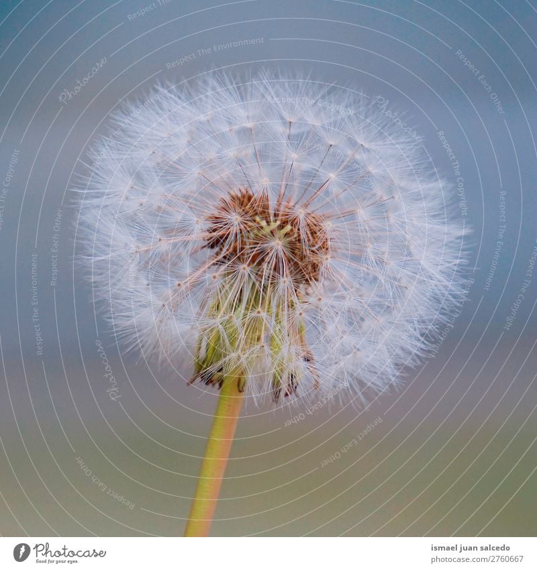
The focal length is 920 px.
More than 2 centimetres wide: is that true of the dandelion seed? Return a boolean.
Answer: true
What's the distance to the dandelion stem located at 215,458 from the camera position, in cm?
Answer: 10.1
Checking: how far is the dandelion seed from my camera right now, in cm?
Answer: 9.8
